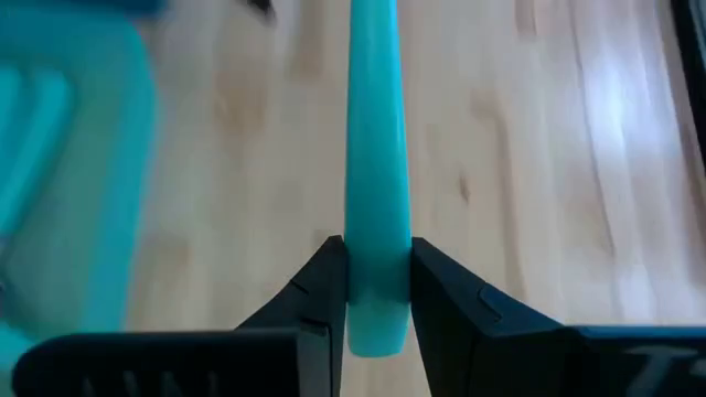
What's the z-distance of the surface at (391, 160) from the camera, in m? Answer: 0.090 metres
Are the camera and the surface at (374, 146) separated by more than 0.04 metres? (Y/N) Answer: Y
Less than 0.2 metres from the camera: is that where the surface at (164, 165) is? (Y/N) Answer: N
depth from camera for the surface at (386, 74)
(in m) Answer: 0.088 metres
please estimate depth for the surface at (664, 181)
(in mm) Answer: 356 millimetres
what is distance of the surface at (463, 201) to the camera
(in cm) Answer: 30.7 centimetres
